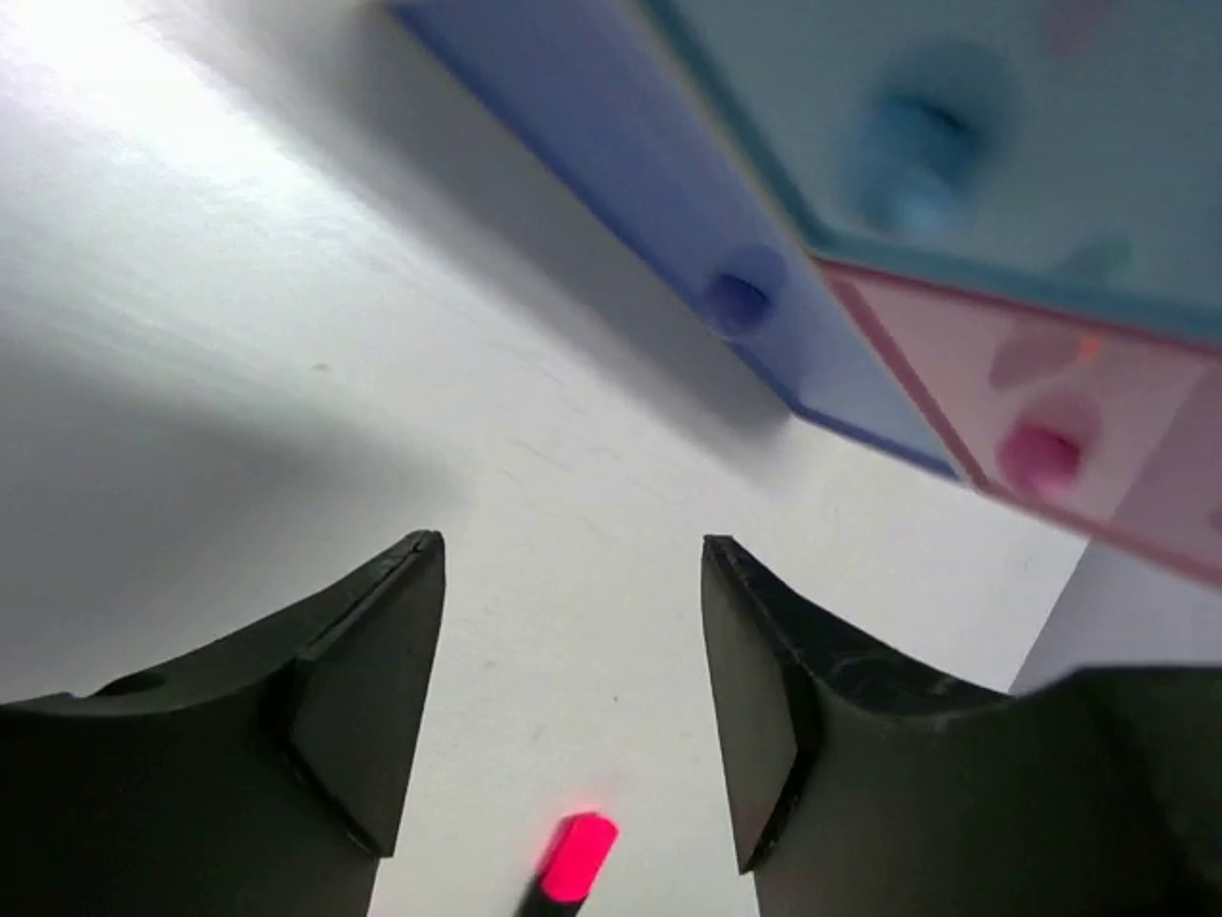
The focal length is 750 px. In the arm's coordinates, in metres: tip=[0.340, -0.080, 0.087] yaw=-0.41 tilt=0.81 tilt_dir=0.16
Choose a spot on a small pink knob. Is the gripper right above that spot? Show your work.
Small pink knob: pixel (1037, 457)
Going straight down, the gripper lands at: (388, 428)
Error right in the picture ≈ 0.108 m
Error up in the picture ≈ 0.001 m
Picture right, in the arm's axes = (cos(yaw), sin(yaw)) = (cos(-0.41), sin(-0.41)) = (0.917, -0.399)
Picture up, in the arm's axes = (-sin(yaw), cos(yaw)) = (0.399, 0.917)
Move = error right * picture right + error up * picture up = 0.108 * (0.917, -0.399) + 0.001 * (0.399, 0.917) = (0.099, -0.042) m
New position = tip + move = (0.340, -0.080) + (0.099, -0.042) = (0.439, -0.122) m
Distance to move = sqrt(0.099^2 + (-0.042)^2) = 0.108 m
Lined up (within 0.02 m)? 0.108 >= 0.02, so no
